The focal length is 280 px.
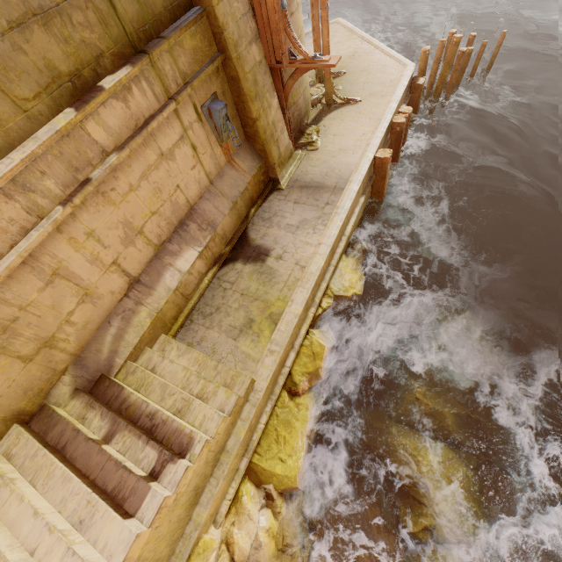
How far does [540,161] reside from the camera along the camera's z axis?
9.62 m

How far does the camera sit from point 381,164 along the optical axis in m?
7.97

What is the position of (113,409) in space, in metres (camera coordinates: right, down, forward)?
(-2.73, 2.10, 4.59)

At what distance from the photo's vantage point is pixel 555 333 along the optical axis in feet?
22.6

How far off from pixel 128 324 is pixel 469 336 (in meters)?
7.44

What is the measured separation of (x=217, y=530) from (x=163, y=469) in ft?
6.49

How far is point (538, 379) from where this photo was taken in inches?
247

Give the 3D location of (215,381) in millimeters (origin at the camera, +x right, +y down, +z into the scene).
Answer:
(-1190, 1828, 5109)

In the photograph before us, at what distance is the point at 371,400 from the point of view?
6699 mm

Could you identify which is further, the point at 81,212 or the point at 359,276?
the point at 359,276

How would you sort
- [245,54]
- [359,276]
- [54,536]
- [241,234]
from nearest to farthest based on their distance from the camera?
[54,536] → [245,54] → [241,234] → [359,276]

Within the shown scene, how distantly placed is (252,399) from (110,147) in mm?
4741

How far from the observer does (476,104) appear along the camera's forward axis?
1173 centimetres

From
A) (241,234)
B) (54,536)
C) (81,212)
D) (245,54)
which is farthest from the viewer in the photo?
(241,234)

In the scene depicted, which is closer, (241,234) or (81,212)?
(81,212)

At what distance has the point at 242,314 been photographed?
6.05m

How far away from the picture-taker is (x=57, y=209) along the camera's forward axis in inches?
151

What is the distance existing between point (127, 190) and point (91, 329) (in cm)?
247

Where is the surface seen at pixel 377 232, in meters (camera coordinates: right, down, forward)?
(3.23, -1.64, 9.43)

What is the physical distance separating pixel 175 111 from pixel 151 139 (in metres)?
0.74

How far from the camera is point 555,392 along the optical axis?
19.9 feet

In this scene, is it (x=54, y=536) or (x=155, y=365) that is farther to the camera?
(x=155, y=365)

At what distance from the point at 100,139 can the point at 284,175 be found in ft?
15.6
